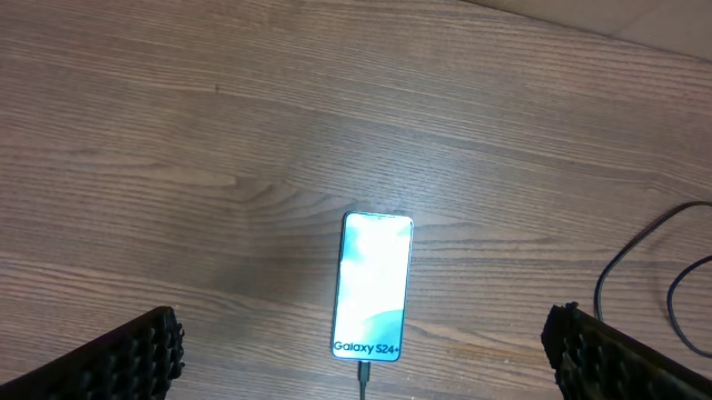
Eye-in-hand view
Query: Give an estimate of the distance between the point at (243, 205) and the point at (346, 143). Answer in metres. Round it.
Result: 0.13
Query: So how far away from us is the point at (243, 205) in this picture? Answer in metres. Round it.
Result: 0.39
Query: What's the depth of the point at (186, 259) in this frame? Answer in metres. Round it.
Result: 0.38
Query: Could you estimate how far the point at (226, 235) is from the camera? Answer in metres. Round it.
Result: 0.39
